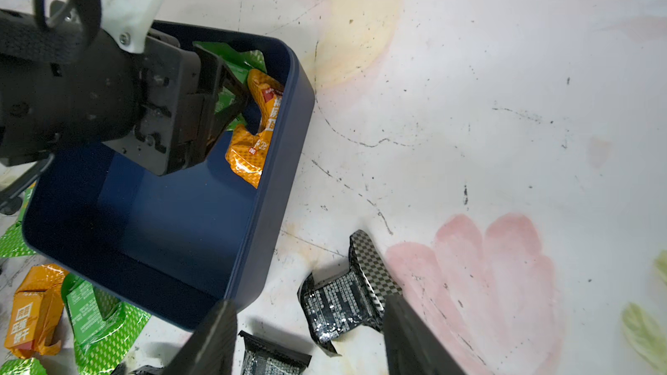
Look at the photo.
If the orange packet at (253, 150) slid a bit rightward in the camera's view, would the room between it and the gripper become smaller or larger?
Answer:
smaller
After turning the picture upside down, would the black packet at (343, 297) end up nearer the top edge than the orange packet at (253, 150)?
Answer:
yes
